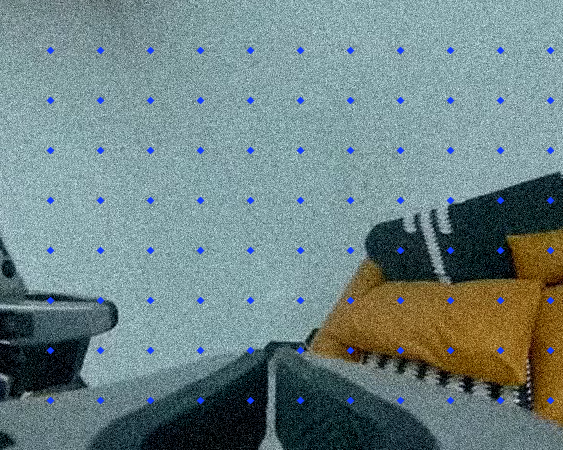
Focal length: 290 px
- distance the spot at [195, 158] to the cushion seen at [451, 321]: 1.483 meters
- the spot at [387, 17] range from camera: 0.869 meters
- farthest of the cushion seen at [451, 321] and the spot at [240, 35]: the spot at [240, 35]
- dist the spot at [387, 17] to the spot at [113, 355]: 1.739 meters
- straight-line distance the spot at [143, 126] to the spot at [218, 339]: 1.252 meters
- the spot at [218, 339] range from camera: 1.504 meters
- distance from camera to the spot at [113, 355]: 1.069 meters
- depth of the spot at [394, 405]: 0.072 meters
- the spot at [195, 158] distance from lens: 1.604 meters
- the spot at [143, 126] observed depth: 1.439 meters
